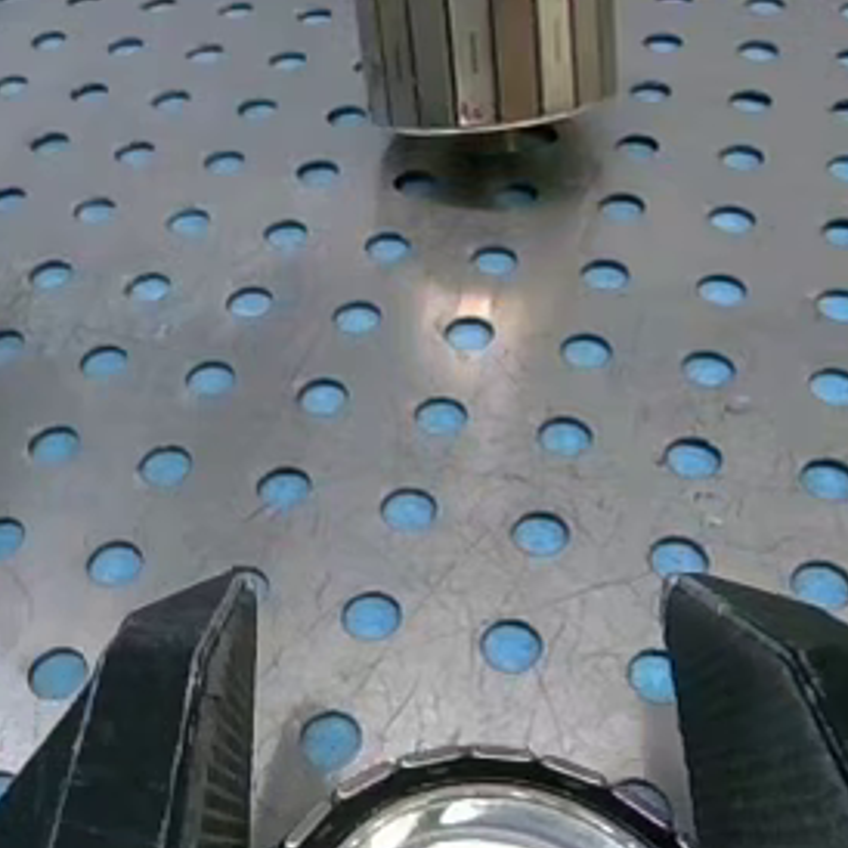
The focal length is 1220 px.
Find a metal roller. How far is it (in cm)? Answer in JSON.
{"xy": [487, 41], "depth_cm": 16.1}
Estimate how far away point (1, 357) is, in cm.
16.4
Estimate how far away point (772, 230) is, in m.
0.167
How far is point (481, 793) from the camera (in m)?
0.097
